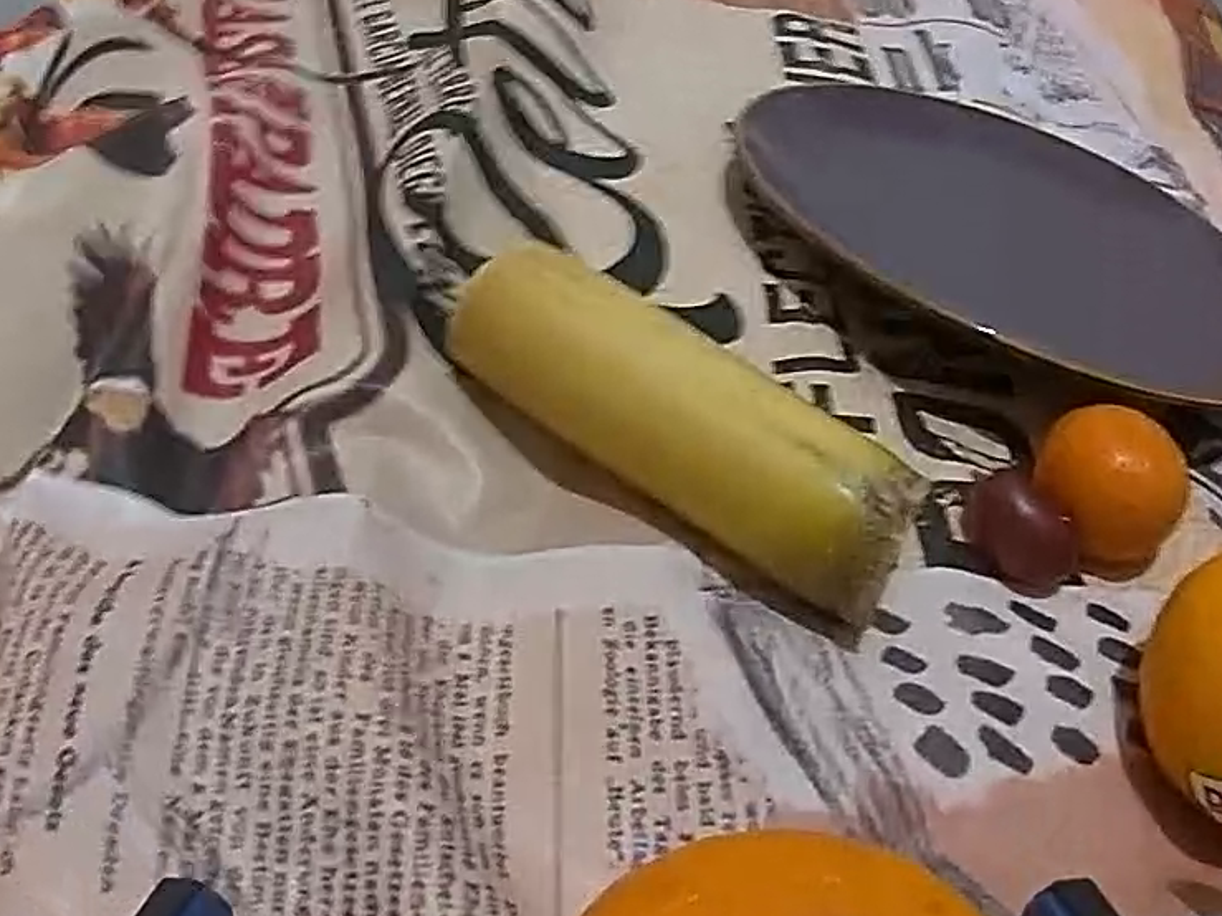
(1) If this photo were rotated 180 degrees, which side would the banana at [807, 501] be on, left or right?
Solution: left
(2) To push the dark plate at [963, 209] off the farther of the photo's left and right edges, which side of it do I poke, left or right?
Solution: right
